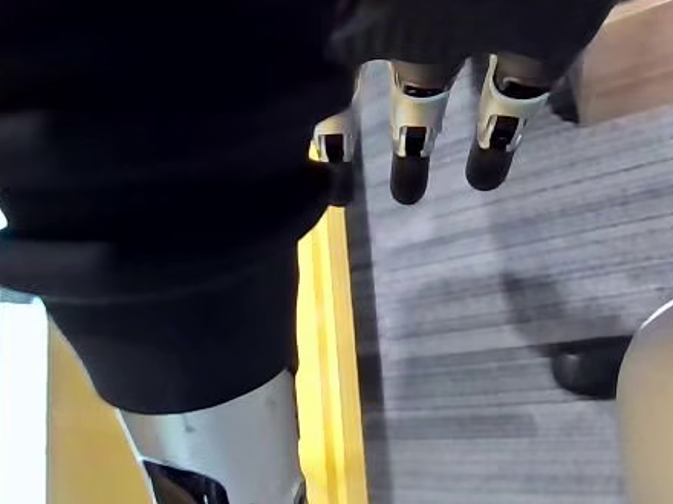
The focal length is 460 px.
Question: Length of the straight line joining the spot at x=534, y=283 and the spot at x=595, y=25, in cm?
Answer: 55.7 cm

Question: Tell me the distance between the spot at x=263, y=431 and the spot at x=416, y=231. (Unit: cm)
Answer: 62.7 cm

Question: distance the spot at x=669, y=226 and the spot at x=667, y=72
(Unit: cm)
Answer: 16.5 cm

